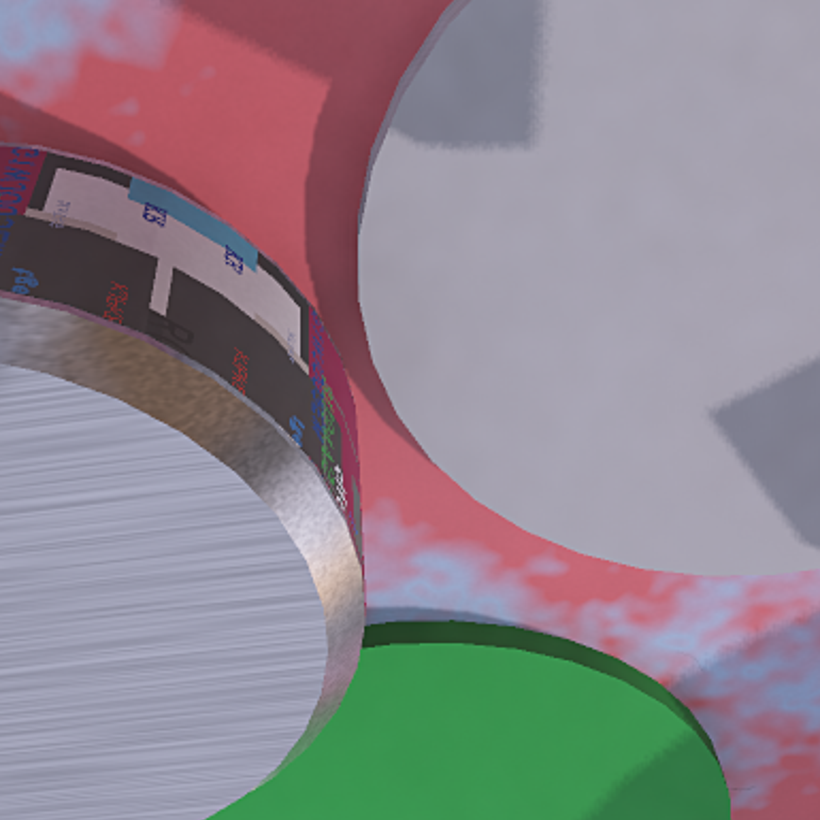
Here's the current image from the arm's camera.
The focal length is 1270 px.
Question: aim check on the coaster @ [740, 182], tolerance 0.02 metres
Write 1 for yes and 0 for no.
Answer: 0

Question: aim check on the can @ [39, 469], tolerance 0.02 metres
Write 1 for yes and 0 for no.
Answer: 0

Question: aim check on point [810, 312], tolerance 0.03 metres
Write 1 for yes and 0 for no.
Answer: 0

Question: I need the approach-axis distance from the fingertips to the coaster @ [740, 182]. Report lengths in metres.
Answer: ~0.031 metres

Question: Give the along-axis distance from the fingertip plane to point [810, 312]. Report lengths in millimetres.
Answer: ~31 millimetres

